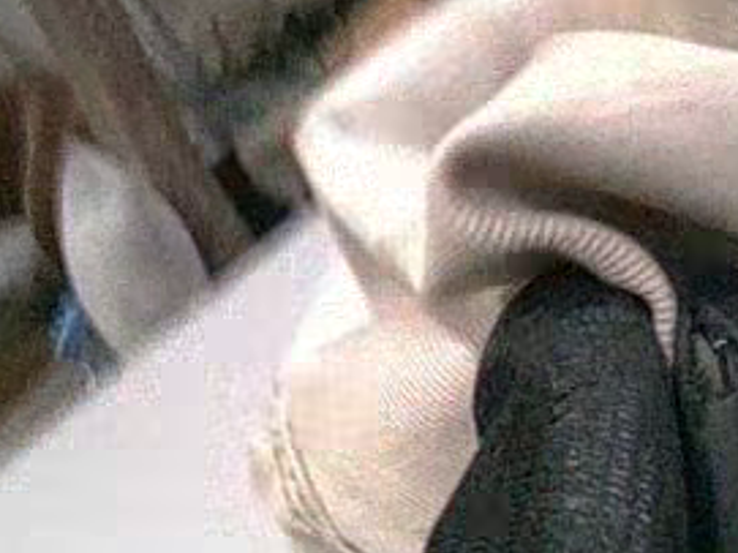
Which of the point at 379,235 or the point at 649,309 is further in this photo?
the point at 379,235

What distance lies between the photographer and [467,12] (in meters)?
0.137

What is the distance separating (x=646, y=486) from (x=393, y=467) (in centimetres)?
4.9

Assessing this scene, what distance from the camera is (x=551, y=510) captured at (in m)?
0.063

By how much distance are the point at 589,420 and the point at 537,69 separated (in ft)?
0.121

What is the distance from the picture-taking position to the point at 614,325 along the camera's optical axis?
76mm

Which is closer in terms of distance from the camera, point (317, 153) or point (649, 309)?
point (649, 309)

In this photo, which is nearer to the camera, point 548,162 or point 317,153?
point 548,162

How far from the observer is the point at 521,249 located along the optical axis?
8.6cm

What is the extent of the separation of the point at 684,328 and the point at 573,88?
0.022 m

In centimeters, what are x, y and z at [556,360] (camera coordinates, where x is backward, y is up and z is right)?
(-7.3, -0.6, 1.3)

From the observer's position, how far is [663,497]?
0.063 meters

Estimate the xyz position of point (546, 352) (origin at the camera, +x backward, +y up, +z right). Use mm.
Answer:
(-75, -5, 12)

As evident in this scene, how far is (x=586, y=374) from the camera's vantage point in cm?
7.1

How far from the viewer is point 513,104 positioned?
0.088 metres

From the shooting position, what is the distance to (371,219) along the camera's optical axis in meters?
0.117

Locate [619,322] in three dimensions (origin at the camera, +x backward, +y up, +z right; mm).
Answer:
(-77, -3, 18)

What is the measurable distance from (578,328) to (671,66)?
2.5 cm

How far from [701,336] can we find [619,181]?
15mm

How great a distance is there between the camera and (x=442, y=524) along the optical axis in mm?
68
